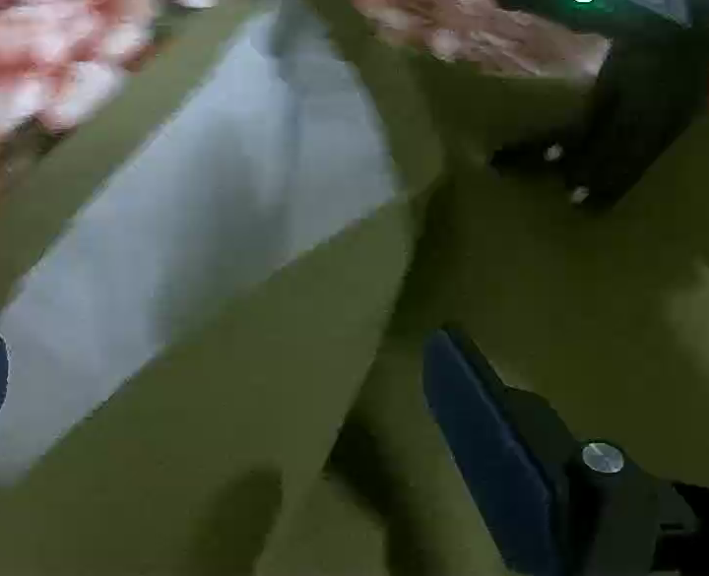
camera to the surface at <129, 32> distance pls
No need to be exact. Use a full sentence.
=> The distance from the camera to the surface at <129, 32> comes out to 34 cm.
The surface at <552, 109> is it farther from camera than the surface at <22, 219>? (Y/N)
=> Y
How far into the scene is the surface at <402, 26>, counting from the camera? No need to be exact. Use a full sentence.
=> In this image, the depth of the surface at <402, 26> is roughly 37 cm.
